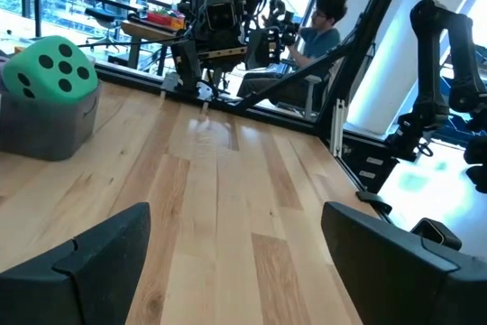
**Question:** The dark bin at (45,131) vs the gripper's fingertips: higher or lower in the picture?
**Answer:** Higher

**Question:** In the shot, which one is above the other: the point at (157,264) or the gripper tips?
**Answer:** The gripper tips

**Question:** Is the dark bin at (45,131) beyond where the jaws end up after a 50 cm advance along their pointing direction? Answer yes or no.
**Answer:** No

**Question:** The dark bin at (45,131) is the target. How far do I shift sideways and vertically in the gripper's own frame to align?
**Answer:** Left by 21.0 cm, down by 2.3 cm

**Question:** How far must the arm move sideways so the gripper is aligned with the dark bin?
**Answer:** Left by 21.0 cm

